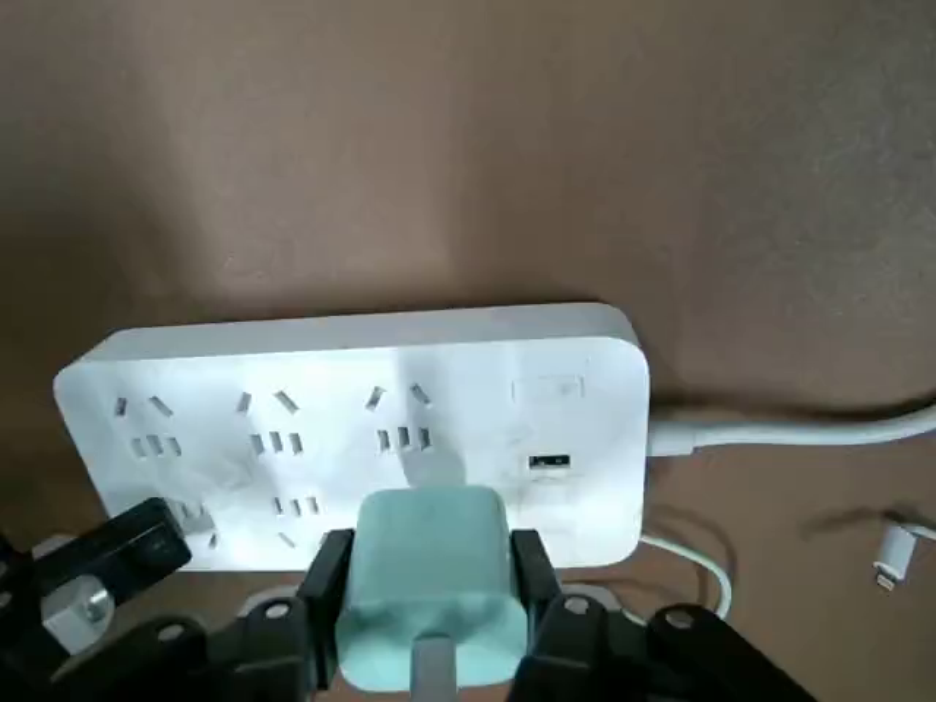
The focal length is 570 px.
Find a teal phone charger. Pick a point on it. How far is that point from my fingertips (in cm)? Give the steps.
Where the fingertips would meet: at (438, 551), depth ≈ 15.6 cm
Teal phone charger: at (429, 576), depth ≈ 12.5 cm
Forward = object depth - fingertip depth = 12.5 - 15.6 = -3.1 cm
Right of the fingertips ≈ 0.0 cm
Down from the fingertips ≈ -0.5 cm
Total distance = √(forward² + right² + down²) = √((-3.1)² + 0.0² + (-0.5)²) = 3.1 cm
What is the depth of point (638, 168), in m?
0.163
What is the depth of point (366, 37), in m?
0.151
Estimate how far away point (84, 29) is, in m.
0.153
